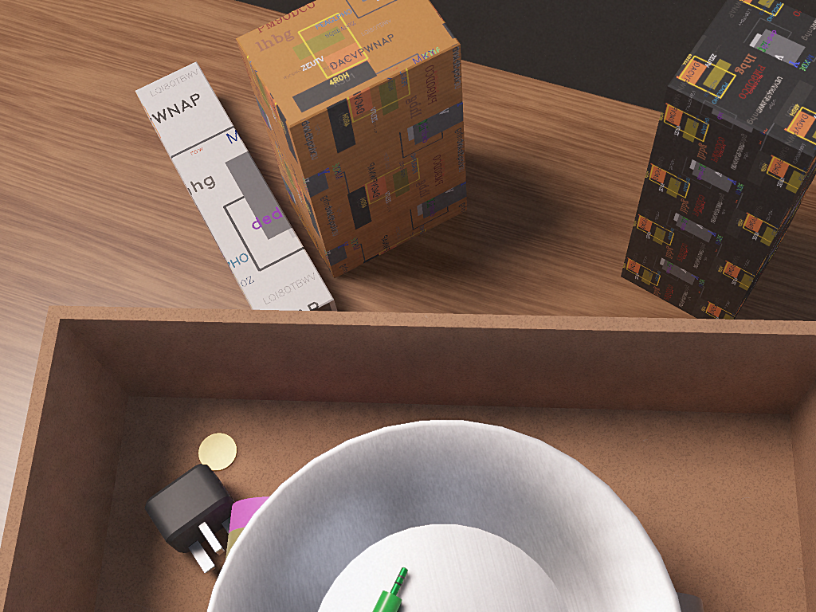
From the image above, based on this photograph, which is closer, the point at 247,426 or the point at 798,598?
the point at 798,598

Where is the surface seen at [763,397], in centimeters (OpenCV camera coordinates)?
(19.5, 5.0, 61.0)

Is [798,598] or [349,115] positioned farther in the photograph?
[798,598]

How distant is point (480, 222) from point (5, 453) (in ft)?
1.051

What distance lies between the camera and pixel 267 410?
65.6 centimetres

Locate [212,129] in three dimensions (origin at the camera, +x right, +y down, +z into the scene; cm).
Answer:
(-12.3, -11.1, 69.9)

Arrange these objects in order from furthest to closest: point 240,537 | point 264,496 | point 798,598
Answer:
point 264,496
point 798,598
point 240,537

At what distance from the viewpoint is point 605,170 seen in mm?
710

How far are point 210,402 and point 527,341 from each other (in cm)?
21.0

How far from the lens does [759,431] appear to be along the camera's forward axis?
0.630 metres

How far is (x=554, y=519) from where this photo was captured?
527mm

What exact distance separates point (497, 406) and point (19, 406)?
288 mm

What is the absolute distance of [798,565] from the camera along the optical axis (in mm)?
599

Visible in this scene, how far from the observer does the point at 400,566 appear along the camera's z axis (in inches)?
21.11

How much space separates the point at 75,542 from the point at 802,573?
15.26 inches

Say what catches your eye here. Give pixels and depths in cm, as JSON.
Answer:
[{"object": "coin", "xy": [217, 451], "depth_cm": 64.5}]

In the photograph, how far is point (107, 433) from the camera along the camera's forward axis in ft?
2.066

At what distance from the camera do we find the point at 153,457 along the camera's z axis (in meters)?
0.649
